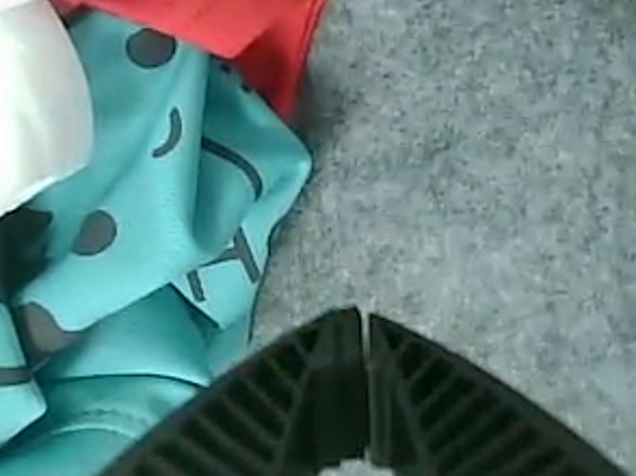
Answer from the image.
how far is point (368, 247) from point (65, 355) in real life
Measure in centimetres. No need to be exact.
Answer: 7cm.
Calculate the distance from point (336, 191) to point (262, 474). Measure in centimetres. No need to be exact.
Answer: 14cm.
distance from point (626, 371) to point (40, 202) in centimetres? No need to be exact.
Answer: 14cm.
Would you say point (65, 355) lies more than 10cm from where the camera is? Return a boolean.
Answer: True
In this picture, how far from the camera is point (368, 247) in centimetres? No need to be exact.
Answer: 24cm.
Under 60cm from the camera, point (336, 191)? Return a boolean.
Answer: True
Which one is farther, camera-wise: point (262, 474) or point (626, 371)?
Answer: Point (626, 371).
